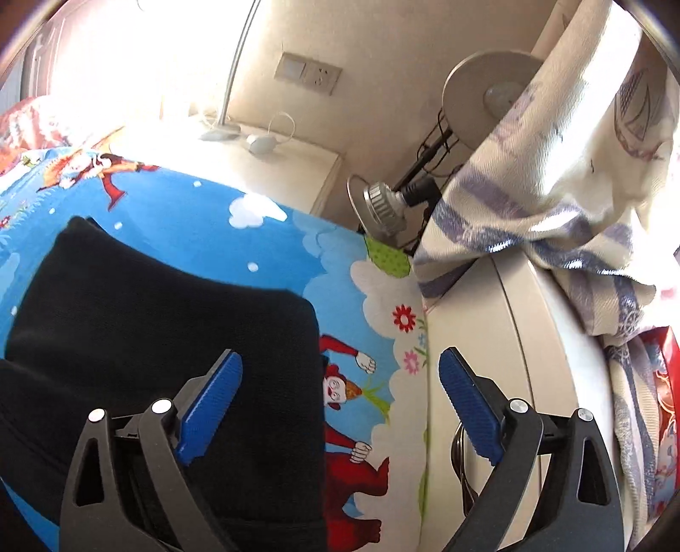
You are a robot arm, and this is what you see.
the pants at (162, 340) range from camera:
6.1 inches
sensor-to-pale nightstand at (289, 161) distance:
21.5 inches
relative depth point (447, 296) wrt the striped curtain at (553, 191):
5.2 inches
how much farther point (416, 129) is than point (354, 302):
10.7 inches
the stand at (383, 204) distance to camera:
18.1 inches
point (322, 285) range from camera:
12.5 inches
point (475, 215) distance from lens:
9.8 inches
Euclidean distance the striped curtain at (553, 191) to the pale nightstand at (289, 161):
20.6 inches
